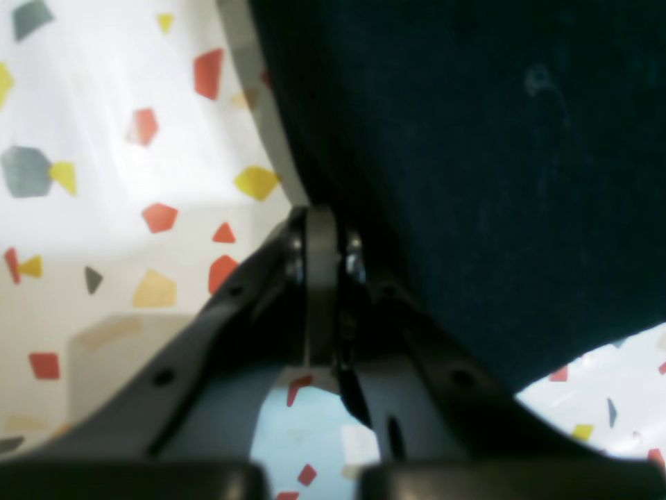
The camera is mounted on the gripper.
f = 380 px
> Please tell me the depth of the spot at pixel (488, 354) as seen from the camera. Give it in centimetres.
12.8 cm.
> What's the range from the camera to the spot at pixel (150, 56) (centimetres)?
10.3 cm.
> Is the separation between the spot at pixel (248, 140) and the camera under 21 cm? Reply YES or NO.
YES.
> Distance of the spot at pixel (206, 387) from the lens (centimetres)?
6.2 cm.
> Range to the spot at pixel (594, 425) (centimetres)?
14.5 cm.
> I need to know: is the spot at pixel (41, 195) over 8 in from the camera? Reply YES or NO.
NO.
